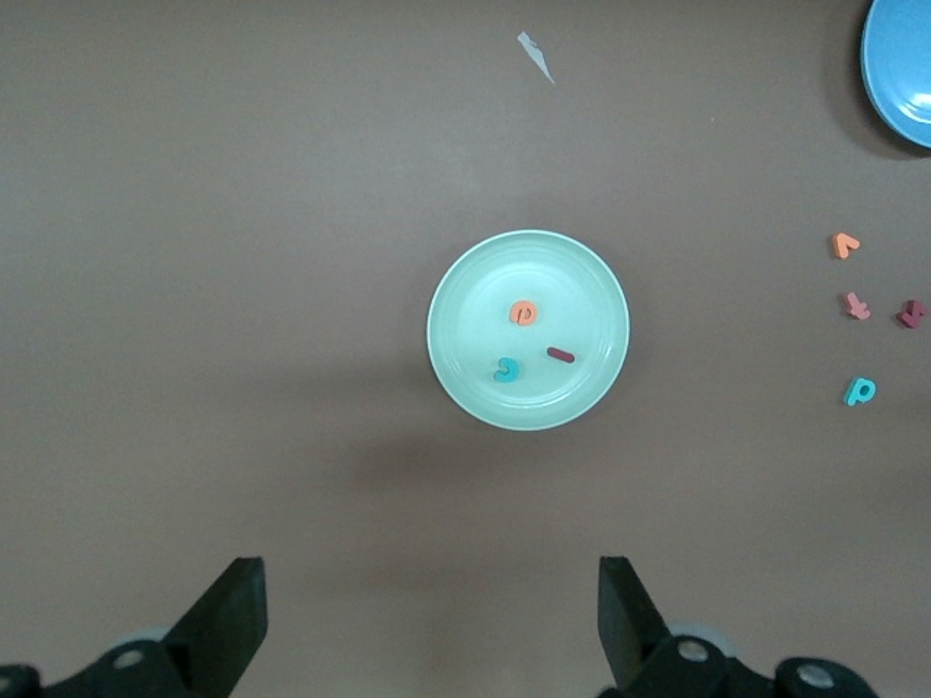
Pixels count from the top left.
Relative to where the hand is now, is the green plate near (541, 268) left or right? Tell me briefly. The answer is right.
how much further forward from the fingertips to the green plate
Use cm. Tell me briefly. About 40 centimetres.
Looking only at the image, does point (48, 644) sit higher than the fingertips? No.
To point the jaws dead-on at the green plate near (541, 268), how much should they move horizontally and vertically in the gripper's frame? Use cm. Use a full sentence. It's 8 centimetres to the right and 11 centimetres up in the gripper's frame.
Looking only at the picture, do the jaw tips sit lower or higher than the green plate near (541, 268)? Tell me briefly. The jaw tips are lower in the picture.
